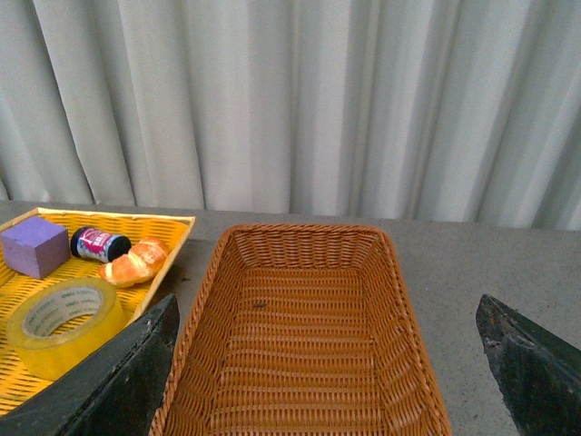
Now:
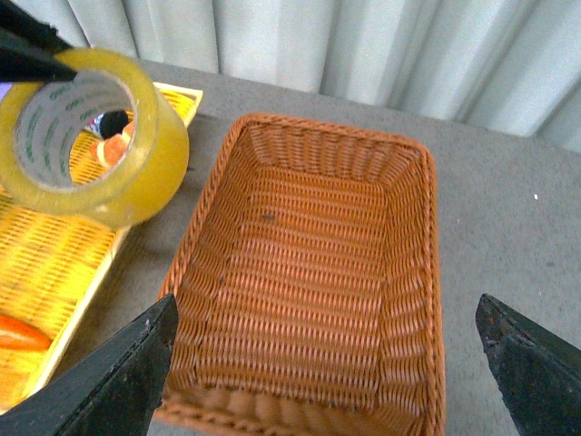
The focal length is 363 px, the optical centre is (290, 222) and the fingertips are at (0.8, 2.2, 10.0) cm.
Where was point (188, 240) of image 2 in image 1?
[191, 320]
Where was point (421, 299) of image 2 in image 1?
[405, 341]
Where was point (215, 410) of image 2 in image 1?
out of view
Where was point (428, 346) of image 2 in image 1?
[421, 375]
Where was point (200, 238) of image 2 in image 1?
[201, 320]
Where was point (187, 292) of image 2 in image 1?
[193, 369]
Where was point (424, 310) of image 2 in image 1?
[409, 348]
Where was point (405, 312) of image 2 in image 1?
[395, 358]
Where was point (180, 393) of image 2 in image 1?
out of view
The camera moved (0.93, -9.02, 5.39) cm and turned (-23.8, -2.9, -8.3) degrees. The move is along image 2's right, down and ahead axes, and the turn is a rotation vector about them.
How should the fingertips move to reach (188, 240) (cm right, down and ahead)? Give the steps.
In image 1: (191, 320)
Lens distortion: small
With the camera's turn undone = (191, 320) rotated by (23.8, 2.9, 8.3) degrees = (210, 153)
Disparity in y = 153 − 240 = -87 px
Pixels from centre = 153 − 222 = -69 px
Depth = (focal length × move down − pixels from centre × move ahead) / disparity = (363 × (-9.02) − (-69) × 5.39) / (-87) = (-3274.26 − (-371.91)) / (-87) = -2902.35 / (-87) = 33.4 cm
Right of the camera = (x − centre x) × depth / focal length = (188 − 290) × 33.4 / 363 = -9.4 cm
Down from the camera = (y − centre y) × depth / focal length = (240 − 222) × 33.4 / 363 = 1.7 cm
Offset = (right, down, depth) − fingertips = (-9.4, 1.7, 33.4) − (0.8, 2.2, 10.0) = (-10.2, -0.5, 23.4) cm
If I closed now, would that point be between the fingertips? no
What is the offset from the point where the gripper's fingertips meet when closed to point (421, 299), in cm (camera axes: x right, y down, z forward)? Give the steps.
In image 1: (405, 341)
Lens distortion: small
With the camera's turn undone = (405, 341) rotated by (23.8, 2.9, 8.3) degrees = (412, 203)
Disparity in y = 203 − 299 = -96 px
Pixels from centre = 203 − 222 = -19 px
Depth = (focal length × move down − pixels from centre × move ahead) / disparity = (363 × (-9.02) − (-19) × 5.39) / (-96) = (-3274.26 − (-102.41)) / (-96) = -3171.85 / (-96) = 33.0 cm
Right of the camera = (x − centre x) × depth / focal length = (421 − 290) × 33.0 / 363 = 11.9 cm
Down from the camera = (y − centre y) × depth / focal length = (299 − 222) × 33.0 / 363 = 7.0 cm
Offset = (right, down, depth) − fingertips = (11.9, 7.0, 33.0) − (0.8, 2.2, 10.0) = (11.1, 4.8, 23.0) cm
If I closed now, would that point be between the fingertips? no
